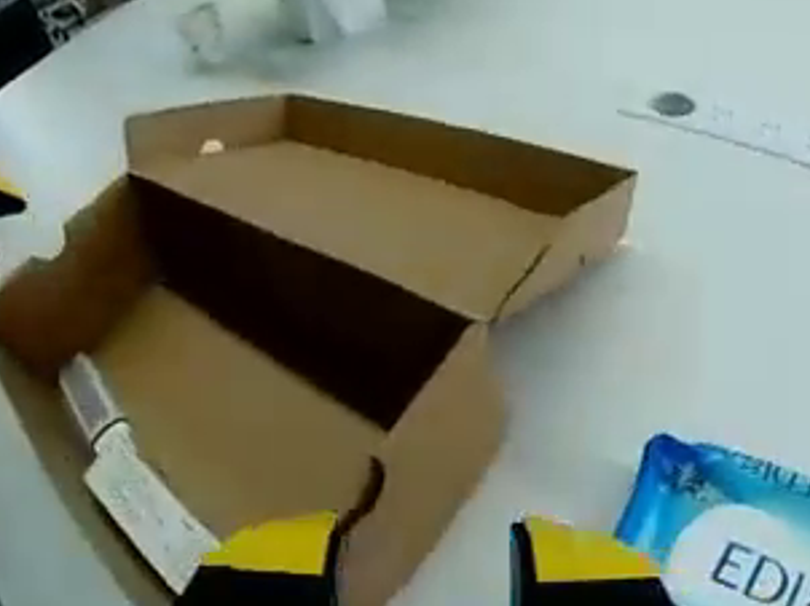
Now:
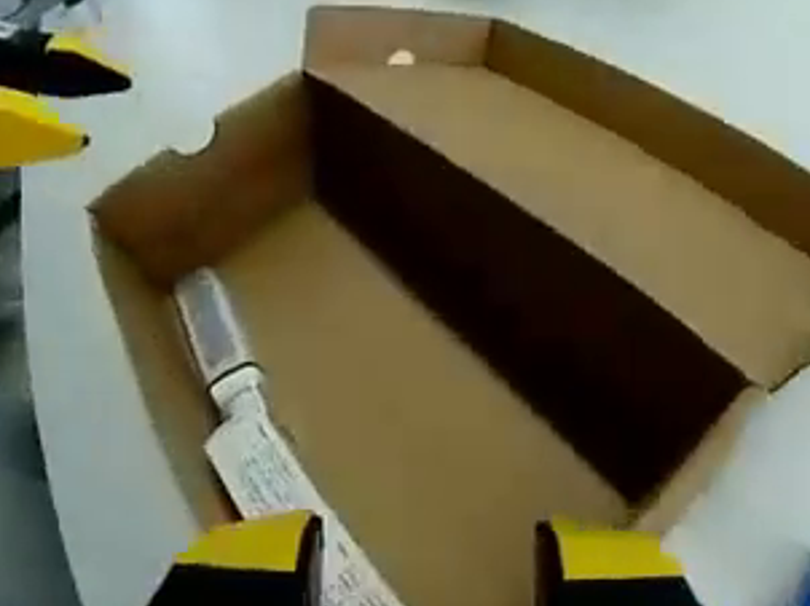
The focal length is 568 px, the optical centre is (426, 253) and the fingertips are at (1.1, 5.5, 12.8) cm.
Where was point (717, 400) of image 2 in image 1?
[448, 344]
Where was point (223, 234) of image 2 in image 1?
[89, 324]
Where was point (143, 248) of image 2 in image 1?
[26, 346]
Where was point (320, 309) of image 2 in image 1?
[173, 368]
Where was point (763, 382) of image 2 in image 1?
[481, 317]
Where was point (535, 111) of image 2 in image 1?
[333, 167]
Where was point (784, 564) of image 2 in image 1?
[602, 483]
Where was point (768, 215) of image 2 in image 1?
[527, 198]
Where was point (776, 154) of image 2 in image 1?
[533, 146]
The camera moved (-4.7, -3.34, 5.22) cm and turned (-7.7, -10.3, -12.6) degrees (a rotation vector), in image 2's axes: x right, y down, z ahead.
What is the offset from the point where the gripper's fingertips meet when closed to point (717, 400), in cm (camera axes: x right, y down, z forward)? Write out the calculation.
In image 1: (448, 344)
Lens distortion: too large to triangulate
Depth by eye ≈ 16.1 cm
Right of the camera ≈ 9.3 cm
Down from the camera ≈ 4.7 cm
From the fingertips = (right, down, depth) - fingertips = (9.3, 4.7, 16.1) - (1.1, 5.5, 12.8) = (8.2, -0.8, 3.3) cm
Between the fingers? no
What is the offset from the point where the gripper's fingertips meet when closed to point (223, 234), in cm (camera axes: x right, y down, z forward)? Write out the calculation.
In image 1: (89, 324)
Lens distortion: large, but it mostly cancels out here
Without the rotation = (89, 324) rotated by (7.7, 10.3, 12.6) degrees = (216, 187)
Shift in y = 187 - 234 = -47 px
Pixels from centre = 187 - 253 = -66 px
Depth = (focal length * move down - pixels from centre * move ahead) / shift = (568 * (-3.34) - (-66) * 5.22) / (-47) = (-1897.12 - (-344.52)) / (-47) = -1552.6 / (-47) = 33.0 cm
Right of the camera ≈ -12.3 cm
Down from the camera ≈ -1.2 cm
From the fingertips = (right, down, depth) - fingertips = (-12.3, -1.2, 33.0) - (1.1, 5.5, 12.8) = (-13.4, -6.7, 20.2) cm
Between the fingers? no
